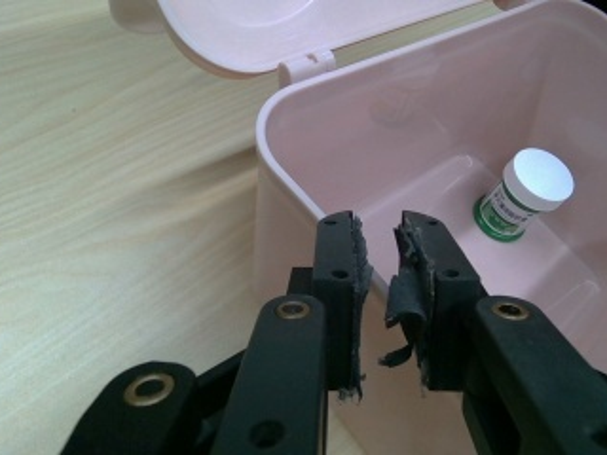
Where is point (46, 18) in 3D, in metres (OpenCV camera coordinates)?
(-0.189, -0.156, 0.323)

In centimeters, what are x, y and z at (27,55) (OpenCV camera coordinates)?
(-18.8, -11.8, 30.1)

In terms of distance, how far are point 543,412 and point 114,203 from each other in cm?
24.9

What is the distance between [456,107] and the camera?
0.778ft

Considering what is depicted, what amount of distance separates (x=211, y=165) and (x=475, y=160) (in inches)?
7.72

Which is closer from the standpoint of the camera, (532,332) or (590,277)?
(532,332)

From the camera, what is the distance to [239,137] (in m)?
0.29

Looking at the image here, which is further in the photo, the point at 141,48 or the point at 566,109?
the point at 141,48

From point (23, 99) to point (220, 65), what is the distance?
186mm

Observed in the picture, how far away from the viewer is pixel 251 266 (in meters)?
0.24

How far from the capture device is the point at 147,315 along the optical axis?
220mm

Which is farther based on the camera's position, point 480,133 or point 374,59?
point 480,133

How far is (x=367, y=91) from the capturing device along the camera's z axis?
166 millimetres

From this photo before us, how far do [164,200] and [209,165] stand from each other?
37mm

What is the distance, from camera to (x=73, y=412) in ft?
0.64

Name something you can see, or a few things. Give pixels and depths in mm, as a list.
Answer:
- bottle [520,194]: 234 mm
- box [604,114]: 224 mm

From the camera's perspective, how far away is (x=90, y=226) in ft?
0.79

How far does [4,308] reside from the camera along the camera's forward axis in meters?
0.21
